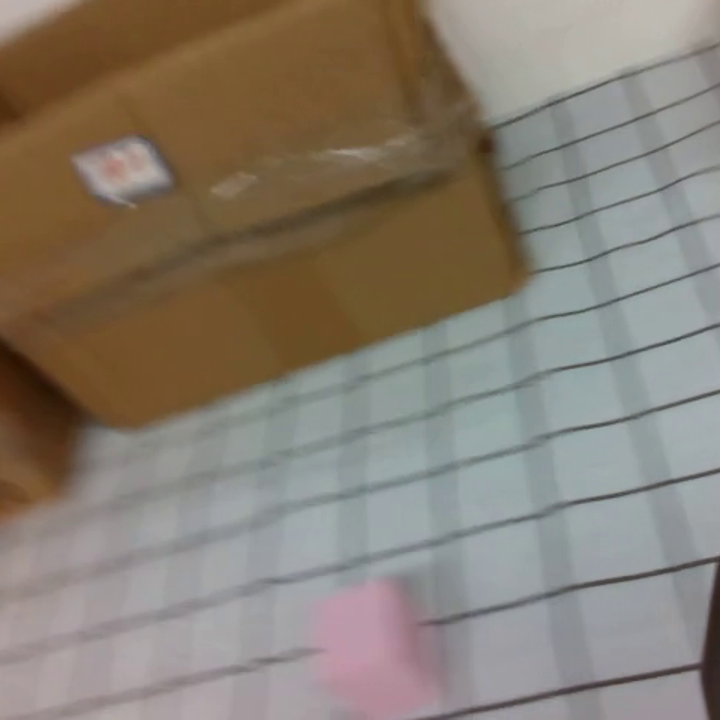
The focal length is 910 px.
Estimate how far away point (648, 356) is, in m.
0.432
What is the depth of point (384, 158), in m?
0.417
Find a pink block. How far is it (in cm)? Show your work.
Position in the image: (374, 647)
Opposite edges: (318, 672), (419, 638)
Apparent size = √((419 - 318)² + (672 - 638)²) = 107 px
Real size ≈ 4.3 cm
Depth = focal length · real size / apparent size = 910 · 4.3 / 107 = 36.6 cm
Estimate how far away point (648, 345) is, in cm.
43.6
